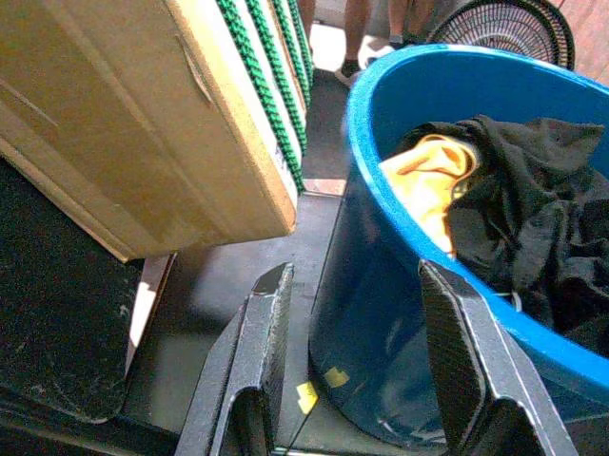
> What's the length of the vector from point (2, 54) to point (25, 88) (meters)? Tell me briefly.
~0.015 m
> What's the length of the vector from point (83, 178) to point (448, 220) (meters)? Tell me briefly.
~0.259 m
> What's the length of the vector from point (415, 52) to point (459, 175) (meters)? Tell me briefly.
~0.109 m
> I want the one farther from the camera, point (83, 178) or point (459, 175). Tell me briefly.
Point (459, 175) is the farther one.
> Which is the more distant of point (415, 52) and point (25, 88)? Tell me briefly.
That would be point (415, 52).
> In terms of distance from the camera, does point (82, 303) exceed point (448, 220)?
no
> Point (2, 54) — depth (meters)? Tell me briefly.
It's 0.158 m away.
